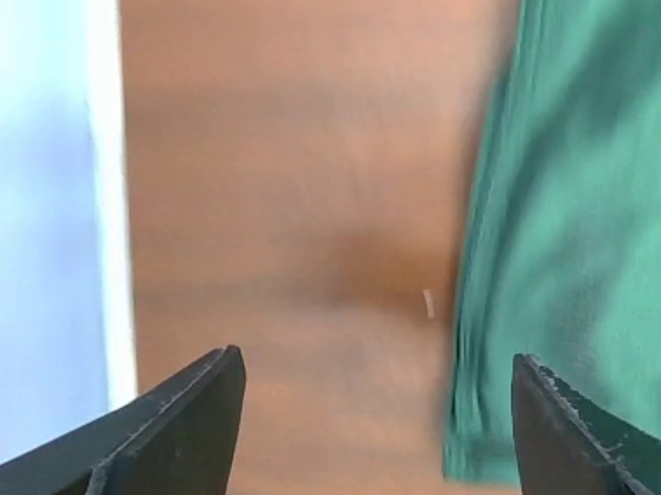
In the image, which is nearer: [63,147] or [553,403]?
[553,403]

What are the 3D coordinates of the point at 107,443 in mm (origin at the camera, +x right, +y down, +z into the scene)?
(-30, 26, 95)

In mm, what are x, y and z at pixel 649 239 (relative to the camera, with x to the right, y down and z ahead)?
(98, -3, 200)

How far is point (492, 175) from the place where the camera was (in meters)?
0.207

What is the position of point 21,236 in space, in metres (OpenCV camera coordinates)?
(-0.098, -0.004, 0.229)

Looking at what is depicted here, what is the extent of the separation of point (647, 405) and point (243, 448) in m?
0.137

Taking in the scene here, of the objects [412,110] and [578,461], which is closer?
[578,461]

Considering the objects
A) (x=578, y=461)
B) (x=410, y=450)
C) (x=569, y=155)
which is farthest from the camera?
(x=410, y=450)

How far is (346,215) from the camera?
0.219 metres

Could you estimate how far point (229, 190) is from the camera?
226 millimetres

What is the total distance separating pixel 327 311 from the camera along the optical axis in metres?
0.225

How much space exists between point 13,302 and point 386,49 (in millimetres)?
144

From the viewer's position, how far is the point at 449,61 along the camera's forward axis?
20.5 cm

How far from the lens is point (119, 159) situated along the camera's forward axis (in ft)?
0.763

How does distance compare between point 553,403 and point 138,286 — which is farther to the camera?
point 138,286

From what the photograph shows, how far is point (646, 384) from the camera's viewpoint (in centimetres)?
20.6

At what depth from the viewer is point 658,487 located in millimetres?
74

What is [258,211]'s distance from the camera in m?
0.225

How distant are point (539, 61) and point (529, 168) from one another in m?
0.032

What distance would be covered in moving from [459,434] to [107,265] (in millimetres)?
132

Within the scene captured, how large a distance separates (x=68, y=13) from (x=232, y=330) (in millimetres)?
114

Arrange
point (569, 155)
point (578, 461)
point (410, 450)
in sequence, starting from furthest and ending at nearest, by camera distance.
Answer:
1. point (410, 450)
2. point (569, 155)
3. point (578, 461)
